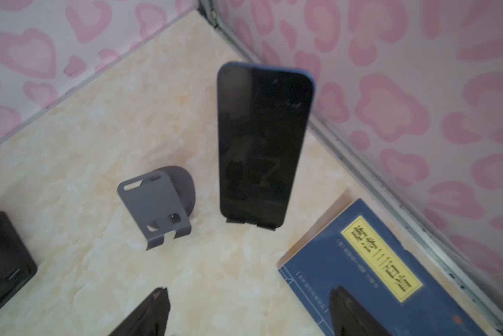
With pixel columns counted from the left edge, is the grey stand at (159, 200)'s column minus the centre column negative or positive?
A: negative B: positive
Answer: A
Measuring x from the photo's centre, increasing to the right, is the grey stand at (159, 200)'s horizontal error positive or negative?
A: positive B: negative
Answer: B
